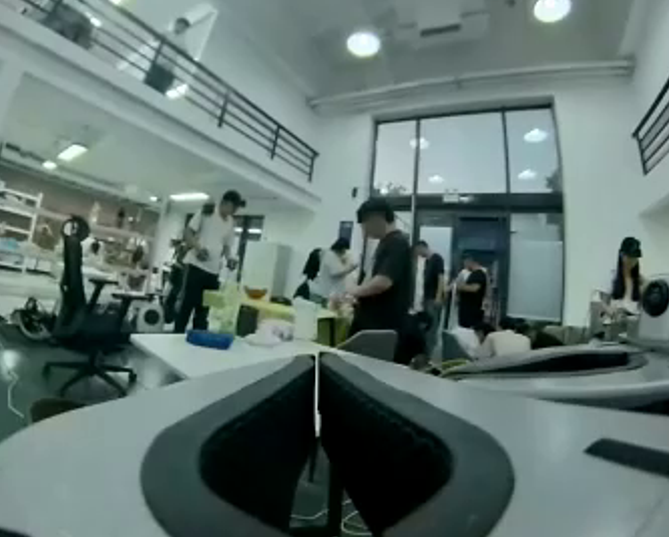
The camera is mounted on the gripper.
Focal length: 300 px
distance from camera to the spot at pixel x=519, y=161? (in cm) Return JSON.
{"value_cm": 465.0}
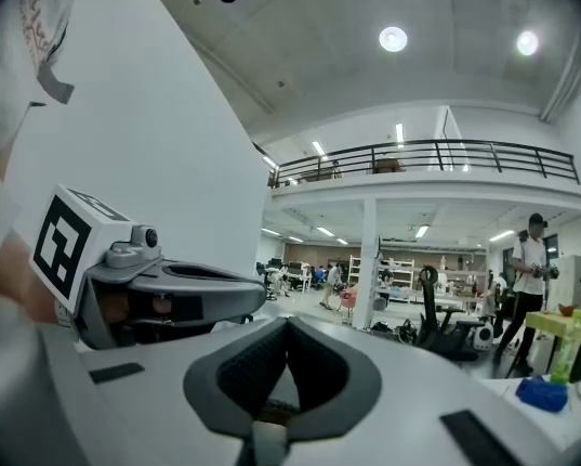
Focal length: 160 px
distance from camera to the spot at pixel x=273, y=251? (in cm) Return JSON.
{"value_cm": 627.7}
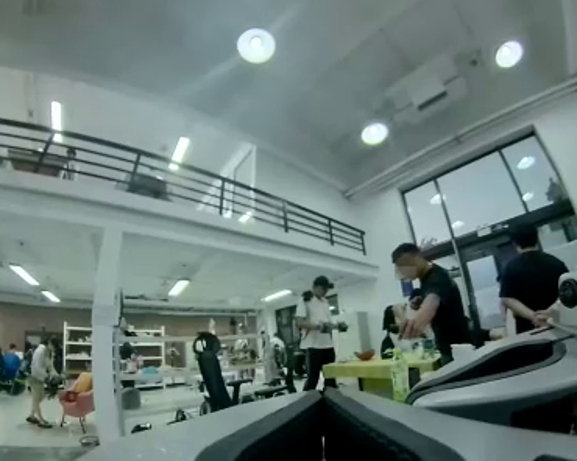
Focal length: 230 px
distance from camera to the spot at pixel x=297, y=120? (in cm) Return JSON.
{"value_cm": 456.3}
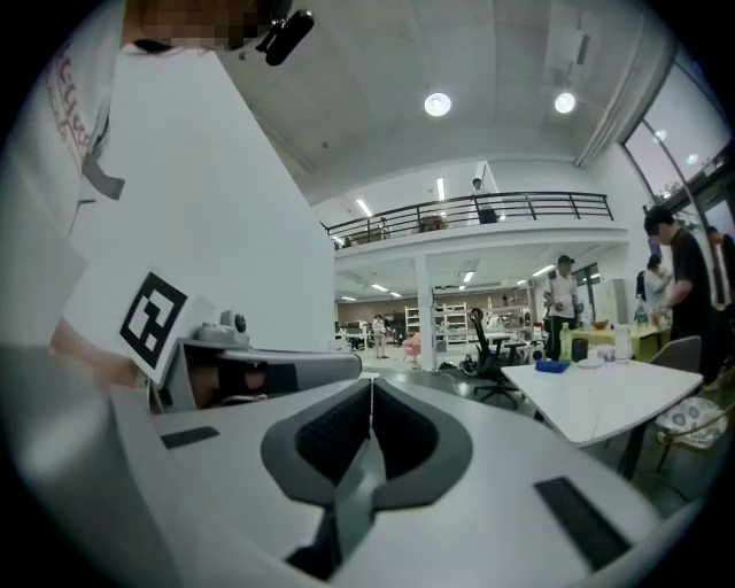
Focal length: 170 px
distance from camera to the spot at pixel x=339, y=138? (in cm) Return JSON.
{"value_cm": 359.0}
